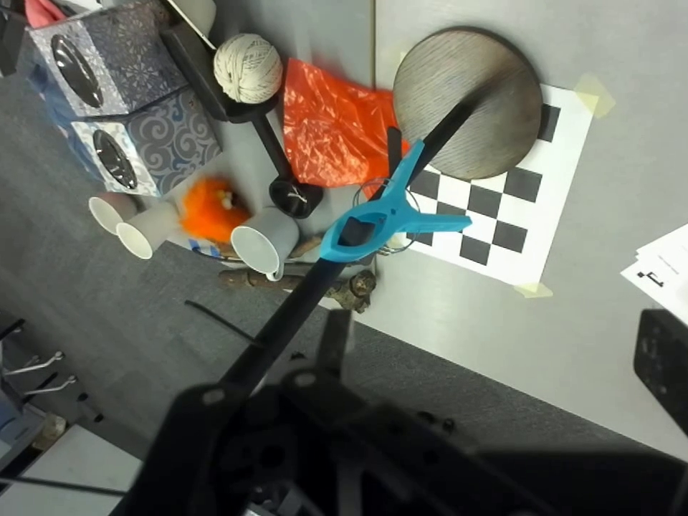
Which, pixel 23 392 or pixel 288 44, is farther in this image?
pixel 23 392

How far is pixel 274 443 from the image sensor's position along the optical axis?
115mm

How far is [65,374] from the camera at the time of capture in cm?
530.6

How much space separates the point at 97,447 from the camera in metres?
5.468

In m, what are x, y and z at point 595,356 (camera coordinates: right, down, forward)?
(0.353, 0.138, 0.709)

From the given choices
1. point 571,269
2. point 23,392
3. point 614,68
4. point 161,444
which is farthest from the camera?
point 23,392

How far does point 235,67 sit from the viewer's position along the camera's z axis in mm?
634

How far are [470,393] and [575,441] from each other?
45.9cm

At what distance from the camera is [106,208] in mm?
1069

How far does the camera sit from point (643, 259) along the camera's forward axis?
58.1 cm

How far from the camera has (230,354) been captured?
3240 mm

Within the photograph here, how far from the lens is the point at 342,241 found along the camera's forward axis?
35.6 centimetres

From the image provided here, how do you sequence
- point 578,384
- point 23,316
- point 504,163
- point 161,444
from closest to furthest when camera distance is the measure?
1. point 161,444
2. point 504,163
3. point 578,384
4. point 23,316

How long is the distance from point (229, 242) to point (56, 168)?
2455 mm

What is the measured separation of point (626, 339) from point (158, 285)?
2885mm

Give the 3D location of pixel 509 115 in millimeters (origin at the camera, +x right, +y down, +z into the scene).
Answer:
(176, -152, 547)

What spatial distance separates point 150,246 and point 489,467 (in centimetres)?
99.1

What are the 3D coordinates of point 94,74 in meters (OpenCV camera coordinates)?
(-0.303, -0.225, 0.672)

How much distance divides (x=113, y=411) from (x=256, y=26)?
18.004 feet

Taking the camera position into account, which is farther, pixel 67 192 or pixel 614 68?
pixel 67 192

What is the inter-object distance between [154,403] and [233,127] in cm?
426.8

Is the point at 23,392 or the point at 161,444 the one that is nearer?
the point at 161,444

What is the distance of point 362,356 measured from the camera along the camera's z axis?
248.9 cm
